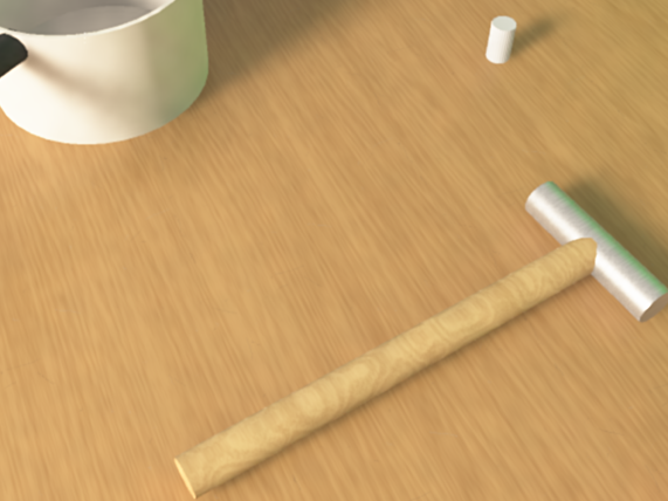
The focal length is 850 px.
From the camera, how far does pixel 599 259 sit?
1.772ft

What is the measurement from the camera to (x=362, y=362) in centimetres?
48.7

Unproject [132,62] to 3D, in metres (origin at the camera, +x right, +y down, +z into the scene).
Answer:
(-0.137, -0.127, 0.588)

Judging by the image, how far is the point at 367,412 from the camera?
49.4 centimetres

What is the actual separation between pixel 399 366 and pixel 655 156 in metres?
0.281

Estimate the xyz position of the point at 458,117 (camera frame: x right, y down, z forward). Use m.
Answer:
(0.095, -0.101, 0.654)

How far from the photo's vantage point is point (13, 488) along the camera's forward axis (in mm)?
463

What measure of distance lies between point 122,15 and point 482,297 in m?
0.404

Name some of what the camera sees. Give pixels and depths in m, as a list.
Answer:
- hammer [434,340]: 0.498 m
- pot [70,70]: 0.577 m
- cap [501,39]: 0.677 m

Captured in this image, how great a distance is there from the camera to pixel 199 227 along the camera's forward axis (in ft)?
1.910

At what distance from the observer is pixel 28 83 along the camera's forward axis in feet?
1.942

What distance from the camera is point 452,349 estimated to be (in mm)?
505

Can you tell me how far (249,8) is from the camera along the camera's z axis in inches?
29.00

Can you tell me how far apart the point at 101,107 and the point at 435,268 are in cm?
26.0
